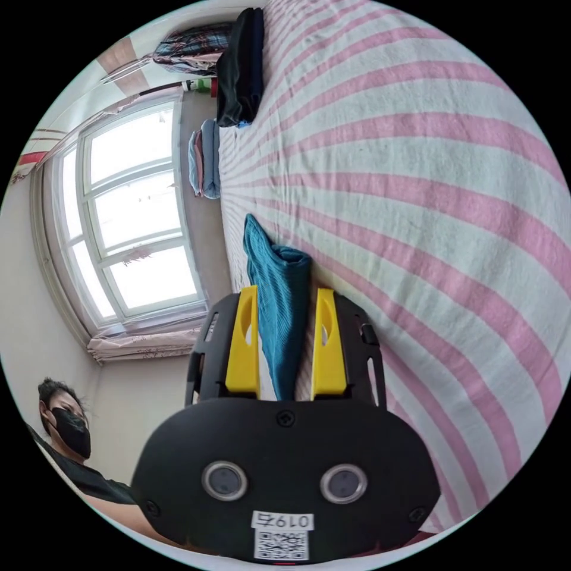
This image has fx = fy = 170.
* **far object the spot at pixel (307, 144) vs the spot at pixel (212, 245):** spot at pixel (212, 245)
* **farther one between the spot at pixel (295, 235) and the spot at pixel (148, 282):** spot at pixel (148, 282)
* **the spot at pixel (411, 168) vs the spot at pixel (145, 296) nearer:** spot at pixel (411, 168)
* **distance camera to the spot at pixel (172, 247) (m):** 2.0
